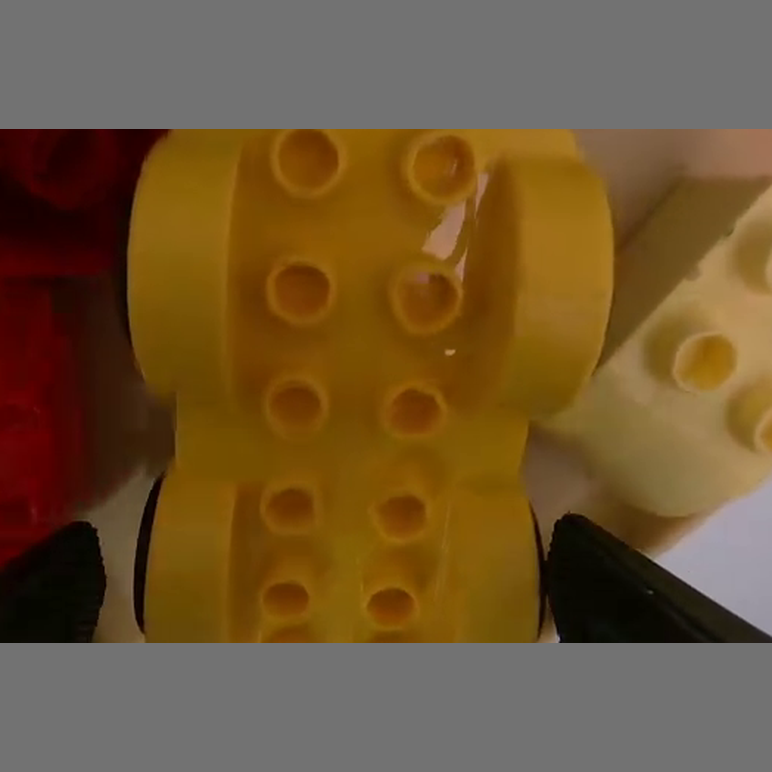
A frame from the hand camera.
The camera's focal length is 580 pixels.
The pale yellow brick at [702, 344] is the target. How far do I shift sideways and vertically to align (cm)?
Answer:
5.1 cm to the right / 3.9 cm up.
